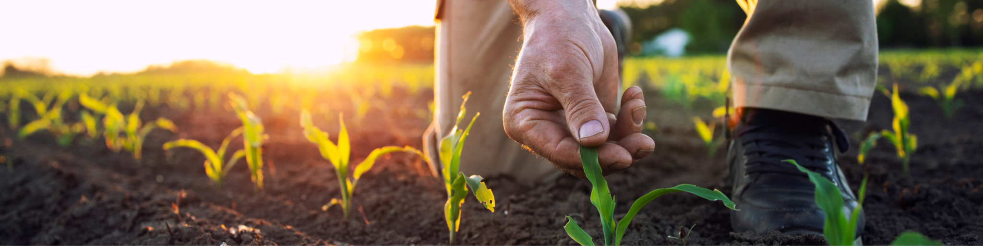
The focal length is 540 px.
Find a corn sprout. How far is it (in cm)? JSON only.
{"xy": [251, 139], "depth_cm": 73.4}
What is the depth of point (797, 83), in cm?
63.7
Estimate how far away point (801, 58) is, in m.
0.637
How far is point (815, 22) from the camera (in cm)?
62.8
